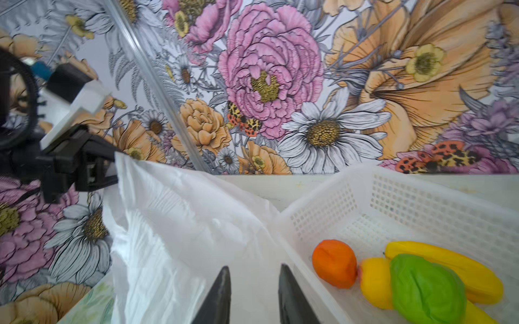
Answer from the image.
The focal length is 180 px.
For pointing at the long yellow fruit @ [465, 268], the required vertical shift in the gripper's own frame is down.
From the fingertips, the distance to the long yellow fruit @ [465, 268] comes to 34 centimeters.
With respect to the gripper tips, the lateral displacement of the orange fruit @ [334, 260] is 14 centimeters right.
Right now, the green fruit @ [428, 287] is 23 centimeters from the gripper tips.
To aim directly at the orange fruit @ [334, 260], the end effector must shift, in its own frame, down.
